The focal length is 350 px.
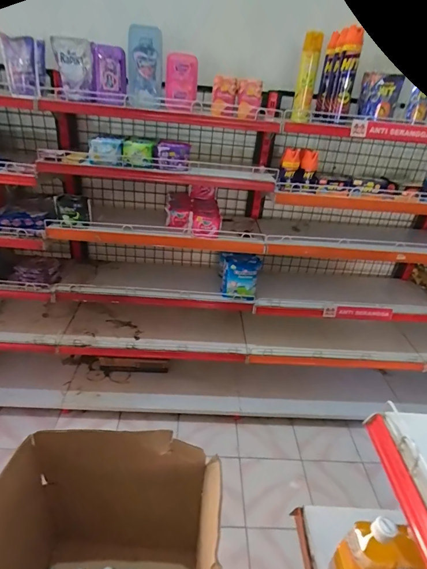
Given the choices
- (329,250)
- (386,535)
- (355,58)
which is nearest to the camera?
(386,535)

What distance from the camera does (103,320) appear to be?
1769 millimetres

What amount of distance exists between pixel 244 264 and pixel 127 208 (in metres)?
0.659

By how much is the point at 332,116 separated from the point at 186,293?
0.916 meters

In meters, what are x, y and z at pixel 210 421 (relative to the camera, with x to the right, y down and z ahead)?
(-0.016, 0.701, 1.801)

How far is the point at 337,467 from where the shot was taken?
1630mm

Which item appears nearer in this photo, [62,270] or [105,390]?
[62,270]

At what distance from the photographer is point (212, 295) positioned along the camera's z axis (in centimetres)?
158.0

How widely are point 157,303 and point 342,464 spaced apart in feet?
3.757

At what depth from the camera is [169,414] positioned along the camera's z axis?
178.7 centimetres

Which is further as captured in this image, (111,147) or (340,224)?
(340,224)

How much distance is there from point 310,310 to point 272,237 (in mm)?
424

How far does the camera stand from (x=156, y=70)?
4.079ft

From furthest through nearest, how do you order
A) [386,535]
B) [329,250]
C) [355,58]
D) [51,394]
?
[51,394], [329,250], [355,58], [386,535]

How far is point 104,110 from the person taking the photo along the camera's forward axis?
1373mm

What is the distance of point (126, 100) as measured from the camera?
1.241 meters

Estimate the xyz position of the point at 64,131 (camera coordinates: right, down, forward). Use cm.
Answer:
(-63.6, -65.3, 150.1)

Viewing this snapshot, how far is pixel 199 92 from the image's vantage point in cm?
139.9

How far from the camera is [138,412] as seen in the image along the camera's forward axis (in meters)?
1.768

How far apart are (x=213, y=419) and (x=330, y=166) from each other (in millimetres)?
1368

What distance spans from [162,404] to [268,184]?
1.182 m

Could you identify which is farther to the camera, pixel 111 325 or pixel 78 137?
pixel 111 325

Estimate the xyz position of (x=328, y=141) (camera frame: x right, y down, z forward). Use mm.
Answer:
(508, -633, 1560)
